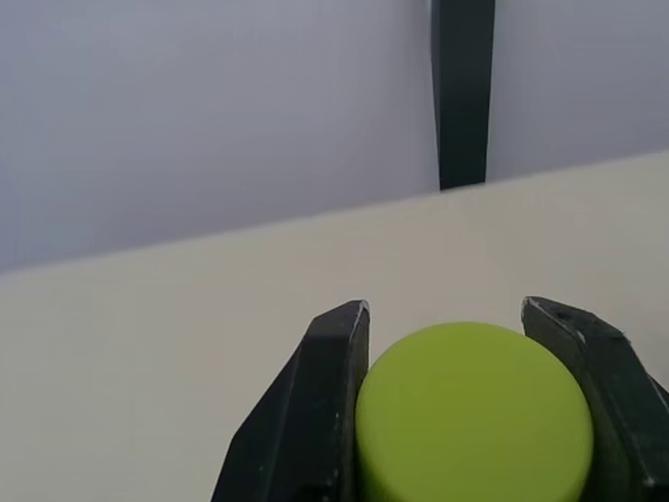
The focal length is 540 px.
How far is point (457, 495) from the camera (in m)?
0.06
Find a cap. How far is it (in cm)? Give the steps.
Position in the image: (476, 434)
Edges: (359, 457), (591, 457)
Span in pixels = 591 − 359 = 232 px
Real span ≈ 2.8 cm
Distance = focal length × real span / span in pixels = 540 × 2.8 / 232 = 6.5 cm
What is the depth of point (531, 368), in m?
0.07
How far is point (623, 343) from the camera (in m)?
0.07
